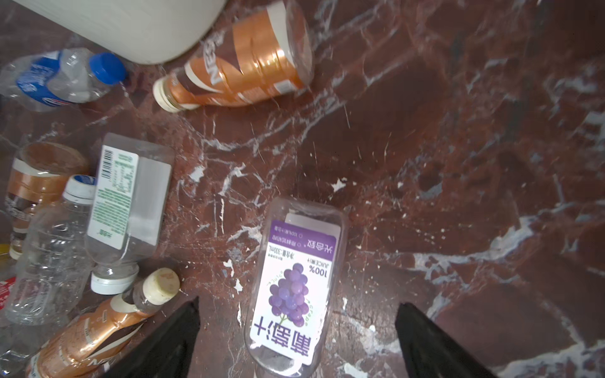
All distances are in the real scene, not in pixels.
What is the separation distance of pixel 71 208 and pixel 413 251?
0.351 meters

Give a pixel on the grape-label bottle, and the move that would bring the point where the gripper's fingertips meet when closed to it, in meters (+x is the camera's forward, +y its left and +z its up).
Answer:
[295, 288], offset (0.070, -0.001, -0.020)

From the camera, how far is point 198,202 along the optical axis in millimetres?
239

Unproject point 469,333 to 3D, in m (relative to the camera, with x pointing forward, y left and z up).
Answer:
(0.165, -0.137, -0.104)

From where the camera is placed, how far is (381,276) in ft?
0.605

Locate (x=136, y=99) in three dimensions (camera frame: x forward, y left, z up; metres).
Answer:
(0.269, 0.200, 0.108)

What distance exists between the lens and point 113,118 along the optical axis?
27.9 cm

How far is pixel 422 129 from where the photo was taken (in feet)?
0.585

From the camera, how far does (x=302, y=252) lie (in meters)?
0.163

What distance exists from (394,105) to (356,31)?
75mm

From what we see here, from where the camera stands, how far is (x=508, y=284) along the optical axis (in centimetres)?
15.9

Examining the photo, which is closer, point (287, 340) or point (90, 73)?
point (287, 340)

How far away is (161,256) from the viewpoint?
25.2cm

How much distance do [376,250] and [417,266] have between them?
34 millimetres

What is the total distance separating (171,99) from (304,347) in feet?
0.801

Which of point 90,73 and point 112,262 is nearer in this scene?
point 112,262

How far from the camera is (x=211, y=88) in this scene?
18.4 cm

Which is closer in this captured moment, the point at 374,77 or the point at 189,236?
the point at 374,77
